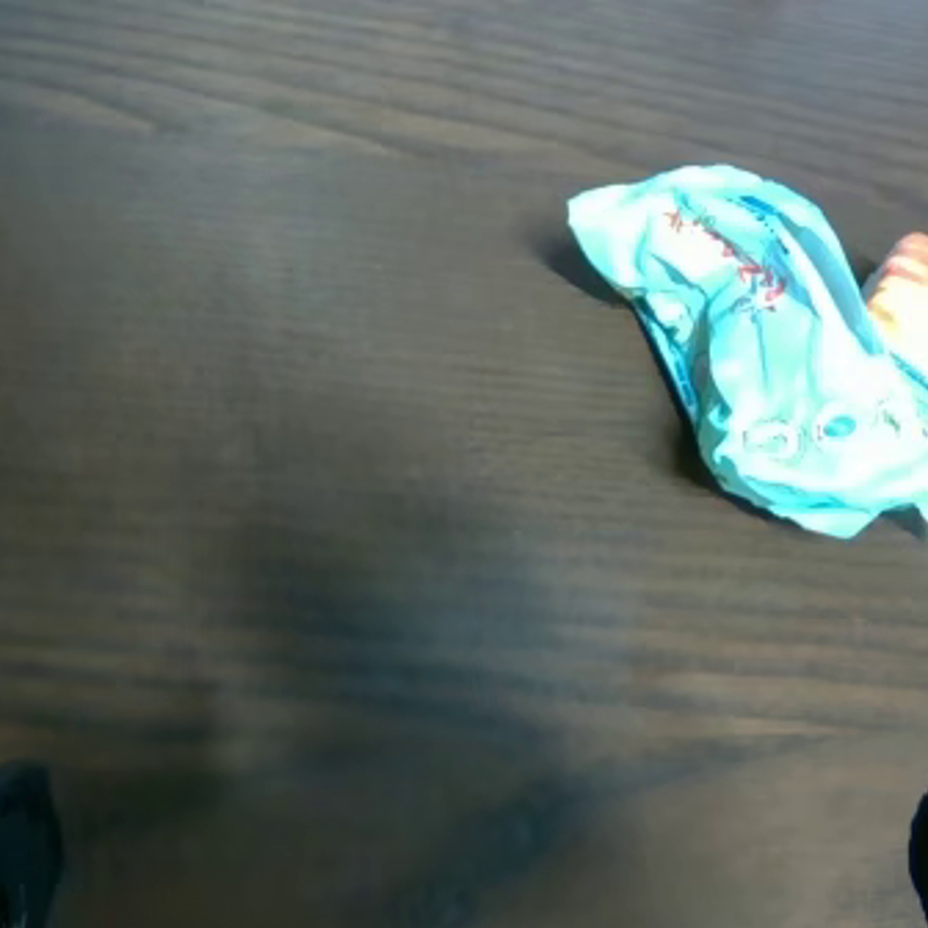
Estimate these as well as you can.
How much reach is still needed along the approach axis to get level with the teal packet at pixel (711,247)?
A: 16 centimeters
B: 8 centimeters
A
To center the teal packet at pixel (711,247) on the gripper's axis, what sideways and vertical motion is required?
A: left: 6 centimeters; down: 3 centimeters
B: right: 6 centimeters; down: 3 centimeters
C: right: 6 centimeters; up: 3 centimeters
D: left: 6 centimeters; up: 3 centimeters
C
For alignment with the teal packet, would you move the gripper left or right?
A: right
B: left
A
